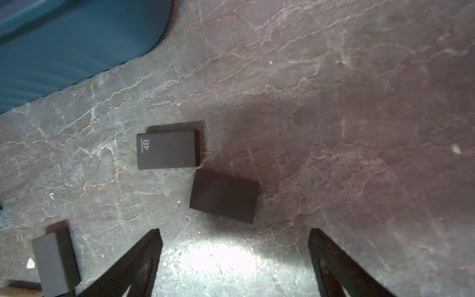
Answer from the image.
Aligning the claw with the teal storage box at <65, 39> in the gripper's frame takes 0.09 meters to the left and 0.10 meters up.
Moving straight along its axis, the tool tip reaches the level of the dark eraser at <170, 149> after 0.04 meters.
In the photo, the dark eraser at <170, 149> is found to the left of the gripper.
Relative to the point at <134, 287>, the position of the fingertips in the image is higher.
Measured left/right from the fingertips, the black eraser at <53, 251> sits 0.14 meters to the left.
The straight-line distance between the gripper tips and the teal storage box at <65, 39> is 0.14 meters.
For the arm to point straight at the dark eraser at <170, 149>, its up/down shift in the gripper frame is 0.03 meters up.
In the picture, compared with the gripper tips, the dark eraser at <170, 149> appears higher.
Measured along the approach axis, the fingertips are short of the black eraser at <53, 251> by 0.02 meters.
